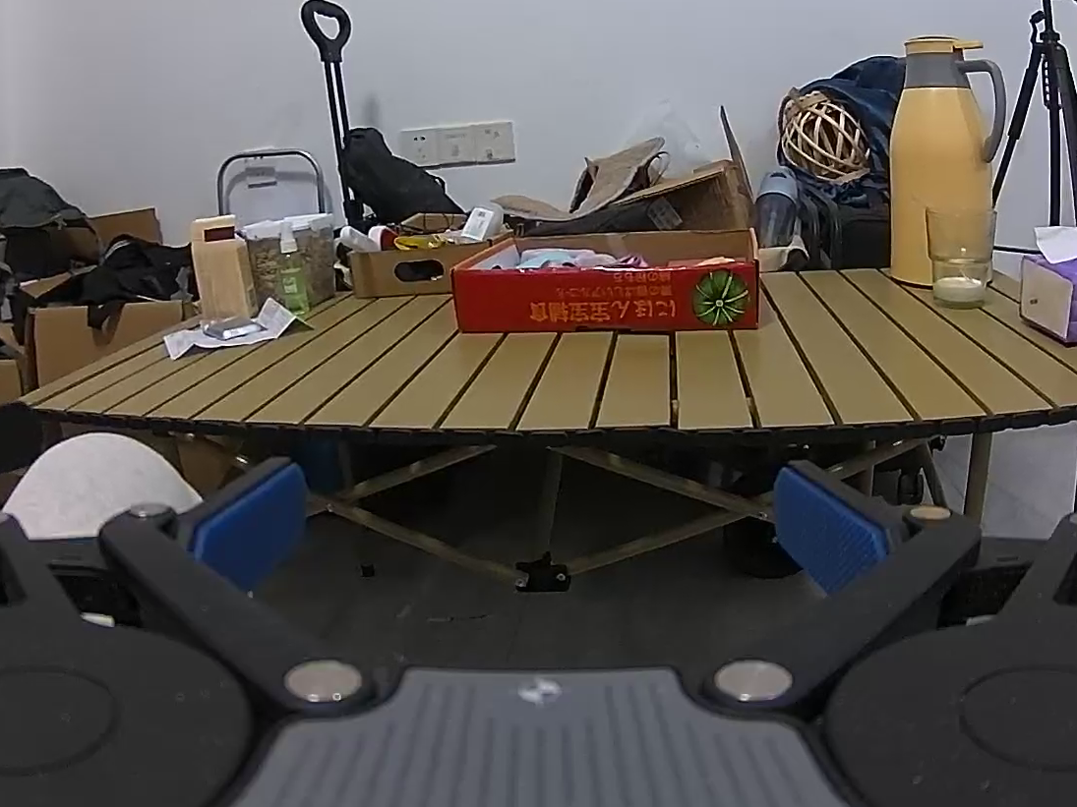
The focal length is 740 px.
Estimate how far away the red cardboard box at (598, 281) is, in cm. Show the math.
Real size: about 31.5 cm
Edges: (452, 284), (757, 279)
Size in the image = sqrt((757 - 452)^2 + (284 - 279)^2) = 305 px
Depth = focal length * real size / size in the image = 740 * 31.5 / 305 = 76.4 cm
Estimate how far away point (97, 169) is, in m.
1.713
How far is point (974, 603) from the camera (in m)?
0.075
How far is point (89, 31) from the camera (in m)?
1.631
